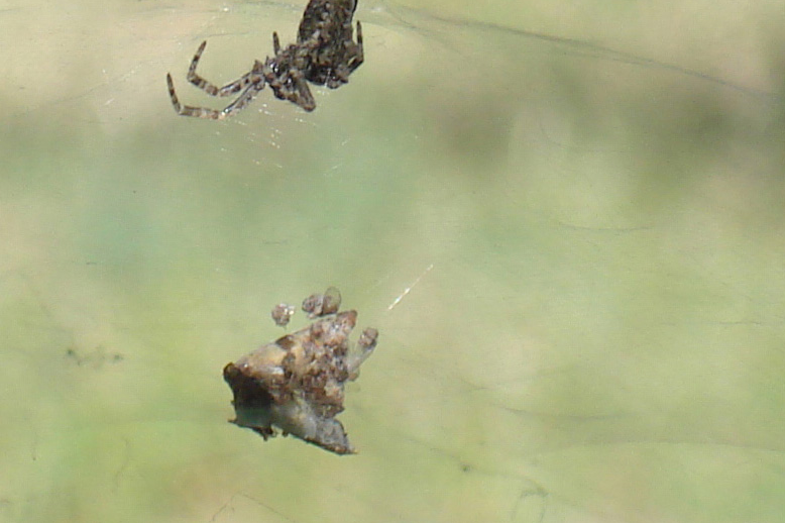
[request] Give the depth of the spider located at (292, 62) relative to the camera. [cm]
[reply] Approximately 10 cm
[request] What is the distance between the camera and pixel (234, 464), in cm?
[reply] Approximately 10 cm
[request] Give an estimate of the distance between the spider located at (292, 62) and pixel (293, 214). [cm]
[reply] Approximately 1 cm
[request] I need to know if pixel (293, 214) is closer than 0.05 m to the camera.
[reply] No
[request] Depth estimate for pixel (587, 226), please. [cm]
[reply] Approximately 10 cm
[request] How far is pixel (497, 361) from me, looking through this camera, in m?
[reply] Approximately 0.10 m
